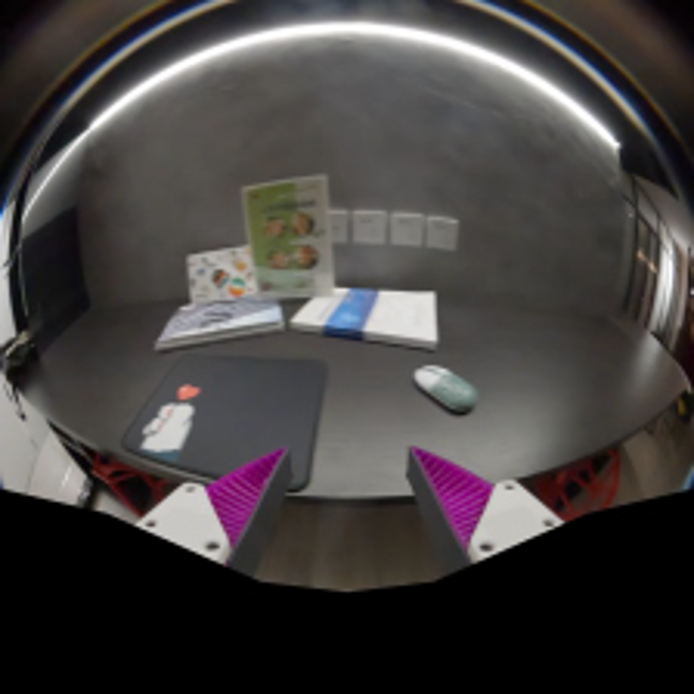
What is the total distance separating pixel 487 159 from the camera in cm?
55.1

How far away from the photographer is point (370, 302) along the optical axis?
25.59 inches

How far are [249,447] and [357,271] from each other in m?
0.575

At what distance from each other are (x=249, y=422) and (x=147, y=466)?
173 millimetres

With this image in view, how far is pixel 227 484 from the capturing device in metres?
0.105

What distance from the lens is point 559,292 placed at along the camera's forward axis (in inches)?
29.50

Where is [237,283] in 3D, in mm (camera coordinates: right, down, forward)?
(-315, -179, 716)

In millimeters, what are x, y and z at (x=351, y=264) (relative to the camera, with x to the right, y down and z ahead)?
(12, -228, 736)

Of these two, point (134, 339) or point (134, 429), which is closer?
point (134, 429)

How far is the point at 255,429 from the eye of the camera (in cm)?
33.5

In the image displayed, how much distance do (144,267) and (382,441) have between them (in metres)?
0.924

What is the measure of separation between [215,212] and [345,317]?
1.637 feet

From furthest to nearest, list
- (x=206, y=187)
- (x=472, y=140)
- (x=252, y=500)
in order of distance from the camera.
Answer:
1. (x=206, y=187)
2. (x=472, y=140)
3. (x=252, y=500)

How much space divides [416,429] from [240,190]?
2.359ft

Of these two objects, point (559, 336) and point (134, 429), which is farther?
point (559, 336)

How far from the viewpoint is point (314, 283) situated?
685mm

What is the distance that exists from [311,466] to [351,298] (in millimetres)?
457

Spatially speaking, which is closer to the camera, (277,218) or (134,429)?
(134,429)

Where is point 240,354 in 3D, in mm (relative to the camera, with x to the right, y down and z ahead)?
(-207, 16, 496)

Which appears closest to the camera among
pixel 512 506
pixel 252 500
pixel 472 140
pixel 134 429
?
pixel 512 506

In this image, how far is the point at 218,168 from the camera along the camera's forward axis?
1.881 ft

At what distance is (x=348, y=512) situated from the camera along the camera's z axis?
1.098 m

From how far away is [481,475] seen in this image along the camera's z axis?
27.5cm
